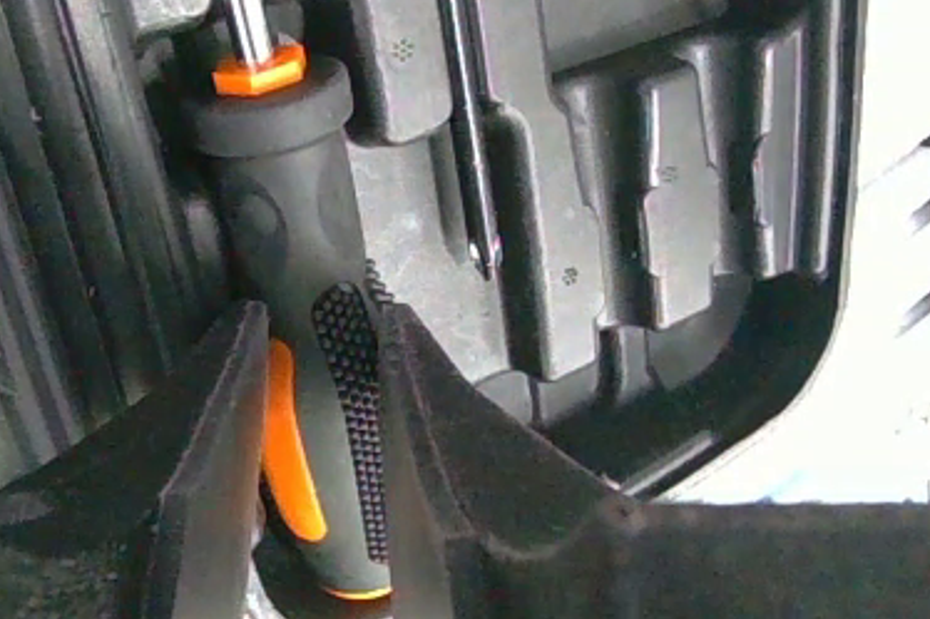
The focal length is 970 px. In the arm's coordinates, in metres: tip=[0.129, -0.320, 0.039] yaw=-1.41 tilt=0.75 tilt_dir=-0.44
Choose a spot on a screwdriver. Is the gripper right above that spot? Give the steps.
Screwdriver: pixel (272, 123)
Where the gripper would land: (317, 325)
Error right in the image ≈ -0.008 m
Error up in the image ≈ 0.033 m
Image right, in the arm's axes = (cos(yaw), sin(yaw)) = (cos(-1.41), sin(-1.41)) = (0.160, -0.987)
Image up, in the arm's axes = (-sin(yaw), cos(yaw)) = (0.987, 0.160)
Move = error right × image right + error up × image up = -0.008 × (0.160, -0.987) + 0.033 × (0.987, 0.160) = (0.031, 0.013) m
Goal = tip + move = (0.129, -0.320) + (0.031, 0.013) = (0.160, -0.307) m
Distance to move = √(0.031² + 0.013²) = 0.034 m
Lined up (within 0.02 m)? 0.034 ≥ 0.02, so no
